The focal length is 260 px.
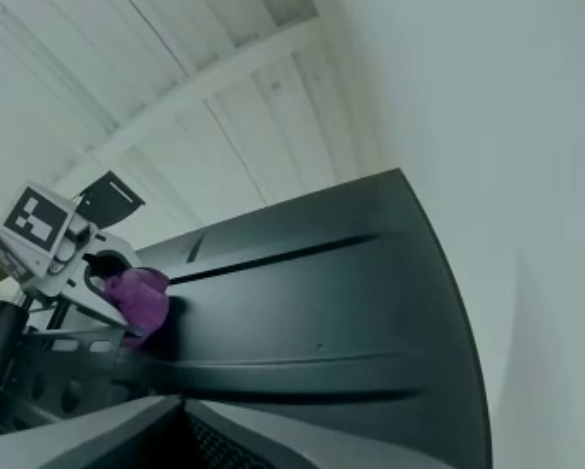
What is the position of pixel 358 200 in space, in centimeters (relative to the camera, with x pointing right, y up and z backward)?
(7.4, 3.7, -30.9)

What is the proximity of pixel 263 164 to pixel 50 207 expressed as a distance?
1.619 metres

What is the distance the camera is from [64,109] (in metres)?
1.126

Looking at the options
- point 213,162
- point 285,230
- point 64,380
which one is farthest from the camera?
point 213,162

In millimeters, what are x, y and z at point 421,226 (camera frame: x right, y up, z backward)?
(125, 9, -263)

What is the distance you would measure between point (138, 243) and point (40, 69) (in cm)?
165.3

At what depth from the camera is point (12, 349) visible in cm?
17.0

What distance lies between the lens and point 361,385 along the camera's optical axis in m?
0.176

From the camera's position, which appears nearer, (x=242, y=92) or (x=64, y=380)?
(x=64, y=380)

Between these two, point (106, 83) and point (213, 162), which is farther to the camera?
point (213, 162)

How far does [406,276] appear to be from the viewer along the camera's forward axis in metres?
0.228

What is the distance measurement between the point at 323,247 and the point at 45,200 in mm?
280

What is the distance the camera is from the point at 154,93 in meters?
1.255

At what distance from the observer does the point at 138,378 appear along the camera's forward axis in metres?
0.206

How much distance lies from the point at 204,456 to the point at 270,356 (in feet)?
0.432

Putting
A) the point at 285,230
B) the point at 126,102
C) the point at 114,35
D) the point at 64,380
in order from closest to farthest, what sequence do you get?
the point at 64,380 < the point at 285,230 < the point at 114,35 < the point at 126,102

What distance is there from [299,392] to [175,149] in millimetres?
1683

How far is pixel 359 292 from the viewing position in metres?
0.227

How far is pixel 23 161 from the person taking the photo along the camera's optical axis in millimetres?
1239

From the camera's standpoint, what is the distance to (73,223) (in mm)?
197

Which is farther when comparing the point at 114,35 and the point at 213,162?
the point at 213,162

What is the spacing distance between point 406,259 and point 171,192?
72.28 inches

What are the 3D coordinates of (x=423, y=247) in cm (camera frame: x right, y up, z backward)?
(11.9, -0.9, -24.5)
